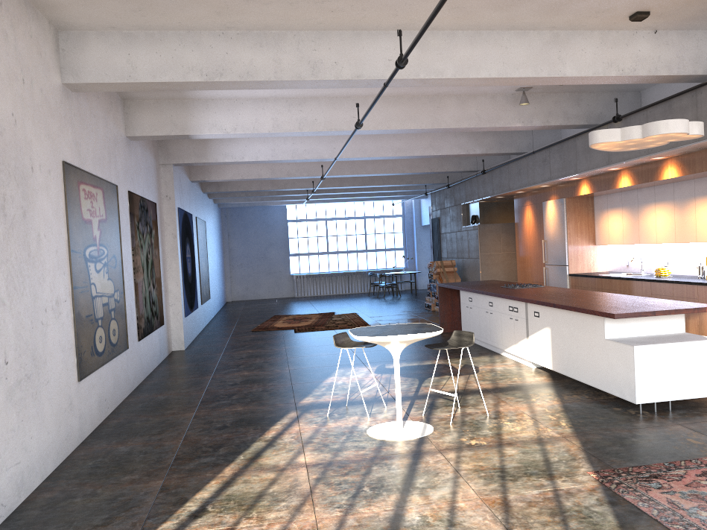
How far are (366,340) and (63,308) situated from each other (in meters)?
2.80

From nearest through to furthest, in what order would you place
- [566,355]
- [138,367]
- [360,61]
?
1. [360,61]
2. [566,355]
3. [138,367]

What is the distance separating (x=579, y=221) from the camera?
12.0 meters

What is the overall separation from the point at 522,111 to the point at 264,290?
16.9 m

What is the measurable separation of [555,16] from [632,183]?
3960mm

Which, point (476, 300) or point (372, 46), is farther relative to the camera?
point (476, 300)

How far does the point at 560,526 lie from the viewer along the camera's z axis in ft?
12.6

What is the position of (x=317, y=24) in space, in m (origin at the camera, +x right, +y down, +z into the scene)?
(-0.36, -2.40, 6.63)

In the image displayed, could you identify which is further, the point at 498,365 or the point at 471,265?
the point at 471,265

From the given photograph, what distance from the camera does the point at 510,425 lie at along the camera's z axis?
605 centimetres

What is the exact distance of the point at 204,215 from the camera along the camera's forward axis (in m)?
18.1

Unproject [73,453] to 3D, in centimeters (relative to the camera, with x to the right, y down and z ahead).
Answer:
(-253, 171, 604)

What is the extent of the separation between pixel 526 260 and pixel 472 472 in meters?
9.69

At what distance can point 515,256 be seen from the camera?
1571 cm

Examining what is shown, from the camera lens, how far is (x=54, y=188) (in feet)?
20.0

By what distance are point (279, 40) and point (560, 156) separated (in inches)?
237

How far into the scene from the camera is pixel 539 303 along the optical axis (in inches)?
312

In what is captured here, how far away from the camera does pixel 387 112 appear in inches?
389

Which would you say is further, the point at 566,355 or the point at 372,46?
the point at 566,355

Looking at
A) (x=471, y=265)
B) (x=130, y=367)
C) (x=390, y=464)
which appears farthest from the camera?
(x=471, y=265)

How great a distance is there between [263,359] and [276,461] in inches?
212

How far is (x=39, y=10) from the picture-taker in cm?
596

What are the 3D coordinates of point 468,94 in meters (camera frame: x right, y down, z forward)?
(1.74, -2.59, 10.02)
